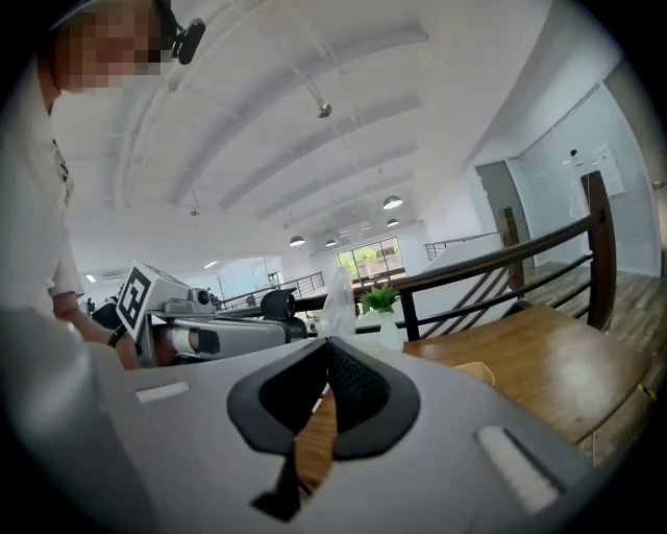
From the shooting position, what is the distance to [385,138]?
3.260m

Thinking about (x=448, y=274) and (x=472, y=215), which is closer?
(x=448, y=274)

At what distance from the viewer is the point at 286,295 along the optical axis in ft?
2.698

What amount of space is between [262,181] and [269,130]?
4.788 feet

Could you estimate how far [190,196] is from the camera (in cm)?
302.3

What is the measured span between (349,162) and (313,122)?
1748 millimetres

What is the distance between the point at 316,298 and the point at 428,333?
2.000m

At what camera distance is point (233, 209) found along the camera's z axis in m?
4.604

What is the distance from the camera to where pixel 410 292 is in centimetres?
75.7

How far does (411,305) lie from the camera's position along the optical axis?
76.2 cm

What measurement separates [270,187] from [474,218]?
5248 millimetres

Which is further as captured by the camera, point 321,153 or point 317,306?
point 321,153

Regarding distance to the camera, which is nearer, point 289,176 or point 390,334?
point 390,334

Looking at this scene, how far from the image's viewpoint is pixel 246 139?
2428 mm

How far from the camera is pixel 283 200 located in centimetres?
515.5

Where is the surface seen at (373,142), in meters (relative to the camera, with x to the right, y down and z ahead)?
(1.121, -3.023, 3.383)

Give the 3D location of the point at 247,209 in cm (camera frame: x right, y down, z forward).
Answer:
(-279.8, -177.8, 489.9)

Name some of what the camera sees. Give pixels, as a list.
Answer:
- clear plastic tub (339, 301)
